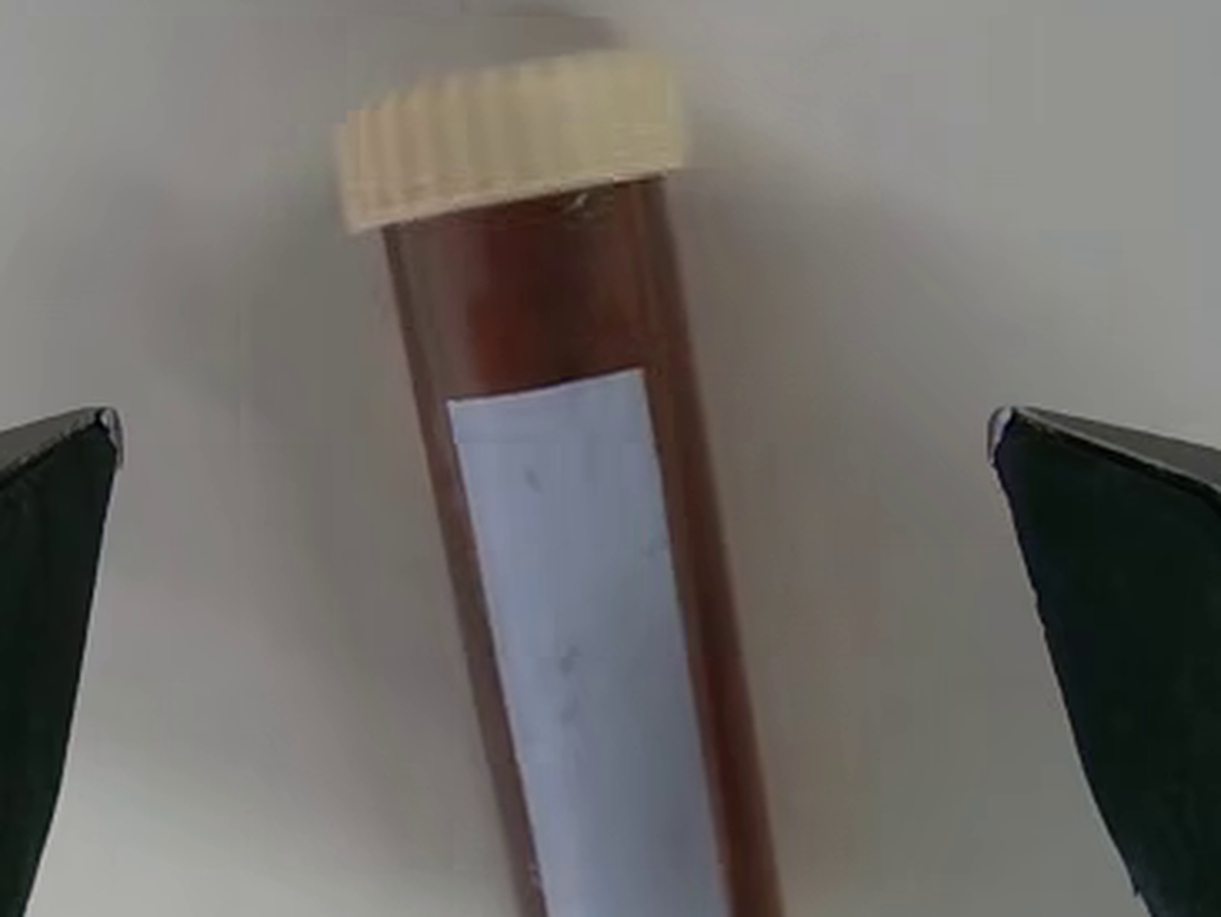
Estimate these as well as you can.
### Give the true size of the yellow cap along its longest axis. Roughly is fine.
3 cm.

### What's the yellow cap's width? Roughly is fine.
1 cm.

